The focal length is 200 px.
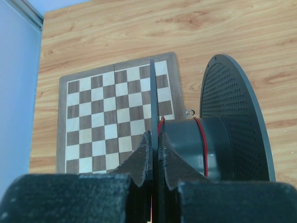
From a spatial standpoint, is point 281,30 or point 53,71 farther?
point 53,71

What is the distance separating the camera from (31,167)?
1.554ft

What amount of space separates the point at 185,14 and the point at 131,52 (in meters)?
0.167

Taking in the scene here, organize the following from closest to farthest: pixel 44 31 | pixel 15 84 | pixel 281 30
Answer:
pixel 281 30, pixel 15 84, pixel 44 31

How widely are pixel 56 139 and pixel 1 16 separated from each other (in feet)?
1.149

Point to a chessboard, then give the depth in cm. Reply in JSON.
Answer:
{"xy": [106, 116], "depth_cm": 43.7}

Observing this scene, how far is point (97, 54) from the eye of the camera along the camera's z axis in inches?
20.77

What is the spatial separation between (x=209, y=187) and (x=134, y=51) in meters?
0.499

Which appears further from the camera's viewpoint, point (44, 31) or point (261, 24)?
point (44, 31)

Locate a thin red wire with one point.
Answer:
[205, 148]

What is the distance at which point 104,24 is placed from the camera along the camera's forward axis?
55.3 cm

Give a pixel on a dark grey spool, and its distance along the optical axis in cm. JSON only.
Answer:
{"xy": [231, 125], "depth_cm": 16.1}

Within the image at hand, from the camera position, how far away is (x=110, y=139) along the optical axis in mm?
419

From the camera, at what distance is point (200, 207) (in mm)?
32

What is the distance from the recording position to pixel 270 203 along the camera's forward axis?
0.104 ft

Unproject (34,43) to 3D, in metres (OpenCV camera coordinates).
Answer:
(-0.333, -0.199, 0.600)

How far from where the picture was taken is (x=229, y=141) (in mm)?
163

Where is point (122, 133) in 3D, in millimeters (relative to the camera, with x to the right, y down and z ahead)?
(-52, 46, 416)

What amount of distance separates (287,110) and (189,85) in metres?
0.198

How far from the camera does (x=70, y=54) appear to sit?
54.9cm
